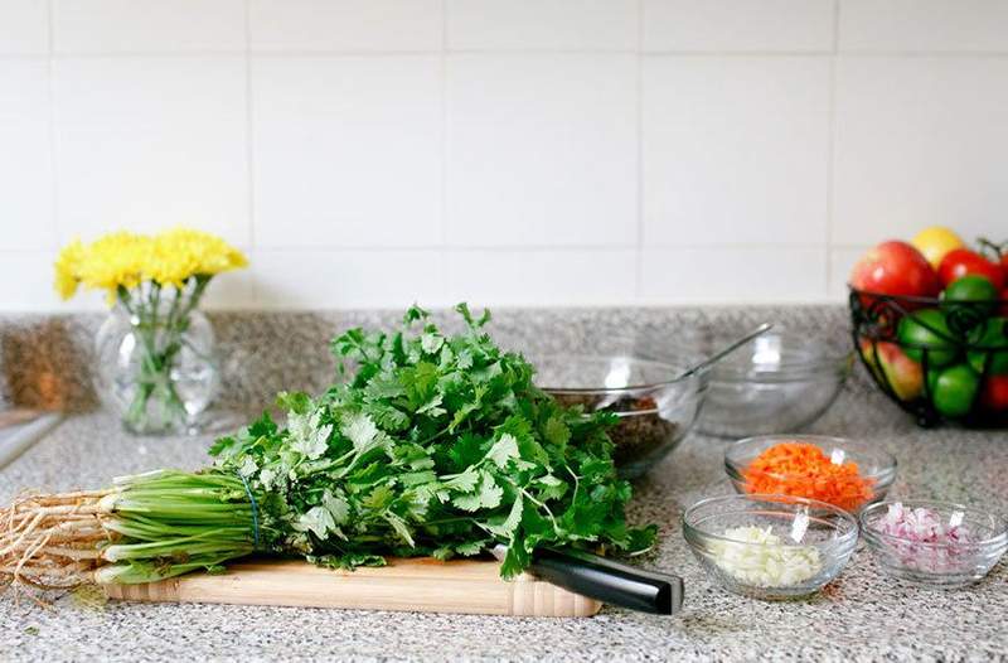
distance from camera to the small glass bowl located at (781, 524), in m?
Answer: 1.19 m, roughly.
What is the depth value of the metal spoon in bowl located at (725, 352), in m?
Answer: Depth: 1.33 m.
Identify whichever of the glass vase and the knife lies farther from the camera.
Answer: The glass vase is the farther one.
Along the viewing direction, how far away is the bunch of cilantro, in m?
Answer: Approximately 1.12 m.
Let me know the depth of the flower bouquet. Use m.
Answer: About 1.43 m.
From where this photo was taken, how far away is the point at (29, 53), in m?
Answer: About 1.49 m from the camera.
